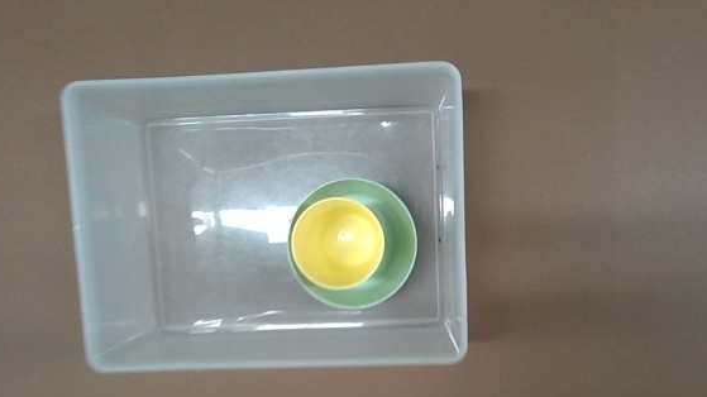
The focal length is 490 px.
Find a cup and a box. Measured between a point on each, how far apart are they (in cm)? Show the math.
Cup: pixel (338, 242), depth ≈ 42.6 cm
Box: pixel (110, 232), depth ≈ 44.6 cm
Gap across the image ≈ 21.2 cm
Depth gap = 44.6 − 42.6 = 2.0 cm
Total distance = √(gap across the image² + depth gap²) = √(21.2² + 2.0²) = 21.3 cm
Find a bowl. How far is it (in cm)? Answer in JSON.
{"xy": [399, 247], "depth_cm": 44.5}
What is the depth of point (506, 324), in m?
0.498
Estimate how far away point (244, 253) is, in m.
0.499
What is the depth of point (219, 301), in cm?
50.5
